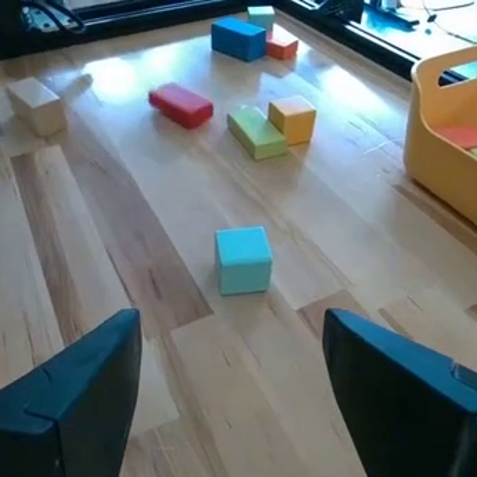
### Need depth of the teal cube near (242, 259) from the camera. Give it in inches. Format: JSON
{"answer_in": 10.2}

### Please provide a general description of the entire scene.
Two dark gripper fingers extend from the lower corners of the view, with a teal block on the surface ahead of them. Further back are several other blocks in colours such as red, green, orange and blue, along with a pale one on the left. A yellow container with a handle opening stands at the right edge, and dark framing runs along the back.

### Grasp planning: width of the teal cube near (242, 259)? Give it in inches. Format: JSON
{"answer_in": 1.2}

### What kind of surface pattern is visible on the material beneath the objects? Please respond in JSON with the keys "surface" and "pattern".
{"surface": "light wood", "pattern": "wood grain with darker streaks"}

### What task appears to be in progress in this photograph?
Picking up coloured blocks

